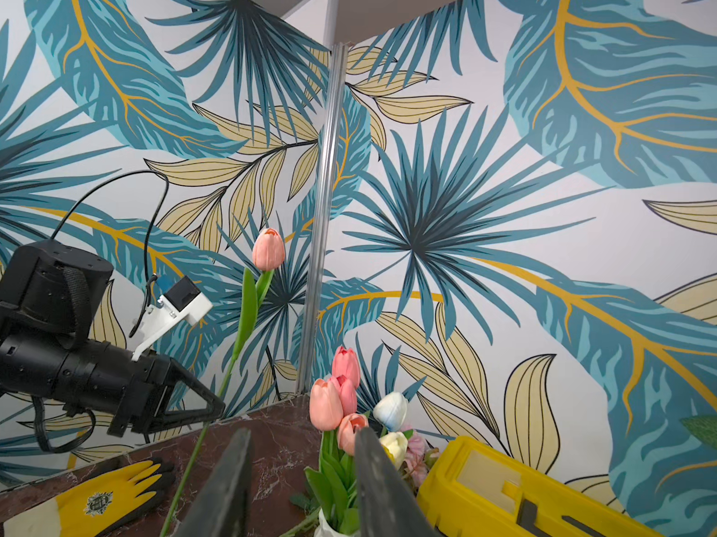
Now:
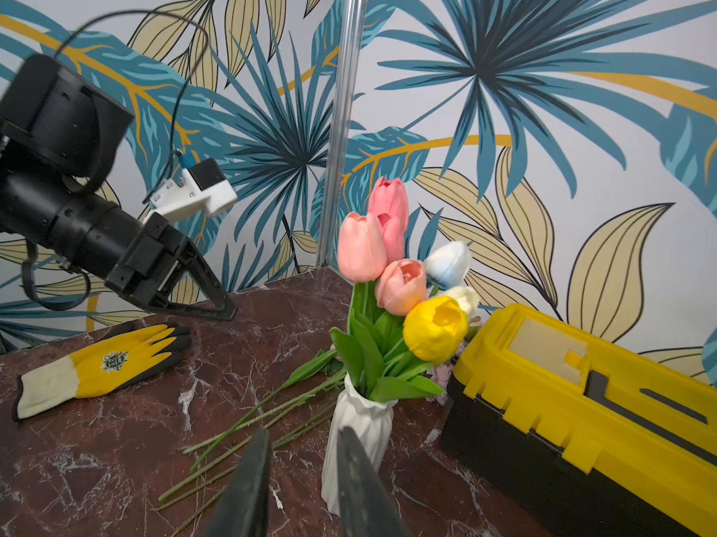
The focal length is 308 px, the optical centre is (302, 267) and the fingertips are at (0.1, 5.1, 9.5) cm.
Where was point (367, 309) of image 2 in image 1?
[333, 450]
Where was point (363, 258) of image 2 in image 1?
[325, 413]
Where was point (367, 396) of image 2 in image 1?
[337, 530]
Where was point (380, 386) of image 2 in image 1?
[346, 517]
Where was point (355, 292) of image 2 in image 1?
[324, 436]
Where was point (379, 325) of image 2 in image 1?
[343, 462]
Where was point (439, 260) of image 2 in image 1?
[384, 408]
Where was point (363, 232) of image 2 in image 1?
[325, 395]
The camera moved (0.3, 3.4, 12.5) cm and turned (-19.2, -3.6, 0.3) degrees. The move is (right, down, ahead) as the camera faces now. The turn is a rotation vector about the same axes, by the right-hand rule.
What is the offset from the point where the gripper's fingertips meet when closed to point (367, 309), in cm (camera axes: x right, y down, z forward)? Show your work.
Match in image 1: (333, 450)
Lens distortion: small, but non-square pixels can throw off triangulation
Depth ≈ 24.3 cm
Right of the camera ≈ 5.1 cm
Down from the camera ≈ 3.1 cm
From the fingertips = (right, down, depth) - fingertips = (5.1, 3.1, 24.3) - (0.1, 5.1, 9.5) = (5.0, -2.0, 14.8) cm
Is that point where the fingertips would close? no
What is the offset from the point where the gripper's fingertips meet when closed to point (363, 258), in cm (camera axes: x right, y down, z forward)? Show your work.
Match in image 1: (325, 413)
Lens distortion: small, but non-square pixels can throw off triangulation
Depth ≈ 20.4 cm
Right of the camera = (x - centre x) · depth / focal length = (363 - 302) · 20.4 / 308 = 4.0 cm
Down from the camera = (y - centre y) · depth / focal length = (258 - 267) · 20.4 / 308 = -0.6 cm
From the fingertips = (right, down, depth) - fingertips = (4.0, -0.6, 20.4) - (0.1, 5.1, 9.5) = (3.9, -5.7, 10.9) cm
Is that point where the fingertips would close? no
